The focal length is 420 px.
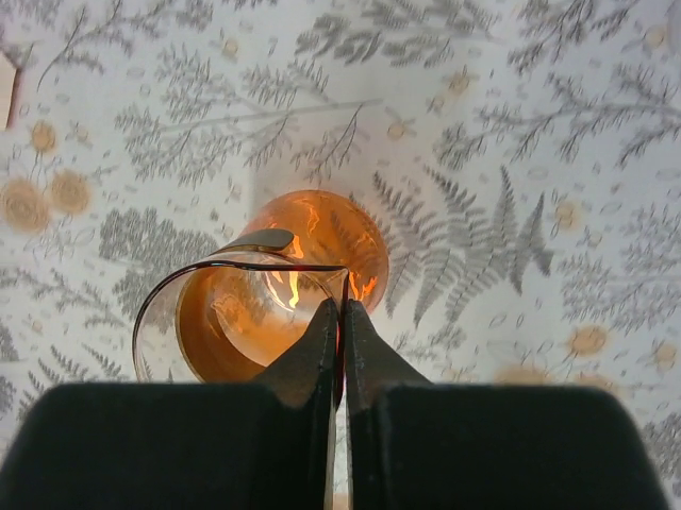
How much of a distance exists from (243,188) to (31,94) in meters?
0.153

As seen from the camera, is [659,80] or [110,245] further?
[110,245]

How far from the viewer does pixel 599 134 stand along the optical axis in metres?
0.222

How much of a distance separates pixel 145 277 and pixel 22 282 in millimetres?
104

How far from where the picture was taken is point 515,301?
25.5cm

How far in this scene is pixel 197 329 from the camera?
168 mm

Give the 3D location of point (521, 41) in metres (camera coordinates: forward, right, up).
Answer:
(0.216, 0.093, 0.114)

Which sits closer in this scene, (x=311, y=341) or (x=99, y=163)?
(x=311, y=341)

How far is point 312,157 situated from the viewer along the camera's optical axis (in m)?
0.250

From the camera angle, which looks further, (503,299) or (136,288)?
(136,288)

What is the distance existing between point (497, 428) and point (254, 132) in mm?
247

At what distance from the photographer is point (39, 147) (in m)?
0.277

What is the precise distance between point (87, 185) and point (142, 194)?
1.59 inches

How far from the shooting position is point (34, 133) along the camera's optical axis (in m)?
0.275

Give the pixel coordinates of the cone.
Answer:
(256, 303)

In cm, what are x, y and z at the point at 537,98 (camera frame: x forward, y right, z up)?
(22.2, 10.4, 8.7)

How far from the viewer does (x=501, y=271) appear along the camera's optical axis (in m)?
0.251

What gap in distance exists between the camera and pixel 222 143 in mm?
257
